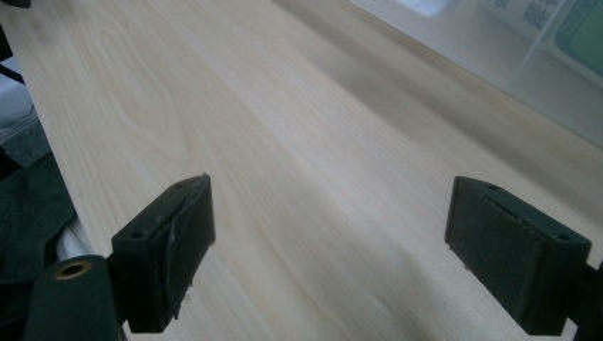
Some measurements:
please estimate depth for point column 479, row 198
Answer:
roughly 82 millimeters
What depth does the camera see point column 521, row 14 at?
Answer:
roughly 168 millimeters
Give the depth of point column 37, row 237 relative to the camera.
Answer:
roughly 234 millimeters
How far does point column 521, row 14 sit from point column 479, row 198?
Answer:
roughly 146 millimeters
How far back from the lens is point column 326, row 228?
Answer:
roughly 144 millimeters
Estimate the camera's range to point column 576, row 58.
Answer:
roughly 157 millimeters
